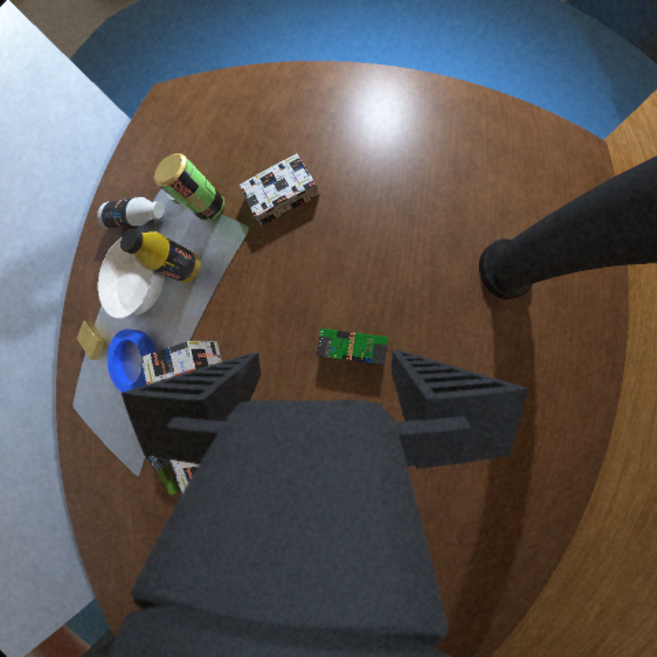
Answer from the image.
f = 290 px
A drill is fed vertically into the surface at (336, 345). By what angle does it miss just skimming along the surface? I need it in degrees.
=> 90°
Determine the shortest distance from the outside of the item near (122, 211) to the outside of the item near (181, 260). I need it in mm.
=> 84 millimetres
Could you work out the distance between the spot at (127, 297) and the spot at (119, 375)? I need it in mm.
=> 141 millimetres
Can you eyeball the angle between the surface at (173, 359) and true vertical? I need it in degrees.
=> 90°
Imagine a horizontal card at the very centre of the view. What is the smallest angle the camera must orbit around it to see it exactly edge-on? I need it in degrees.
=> 83°
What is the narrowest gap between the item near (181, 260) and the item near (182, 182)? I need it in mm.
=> 55 millimetres
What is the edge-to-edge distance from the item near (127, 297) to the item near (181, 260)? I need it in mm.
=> 12 millimetres
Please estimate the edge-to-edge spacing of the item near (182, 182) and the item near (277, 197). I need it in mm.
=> 38 millimetres
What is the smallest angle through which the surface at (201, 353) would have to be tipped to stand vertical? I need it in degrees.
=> 0°
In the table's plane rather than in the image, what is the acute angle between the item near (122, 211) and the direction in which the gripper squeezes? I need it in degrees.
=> 9°
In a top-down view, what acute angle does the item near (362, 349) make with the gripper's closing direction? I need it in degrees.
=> 9°
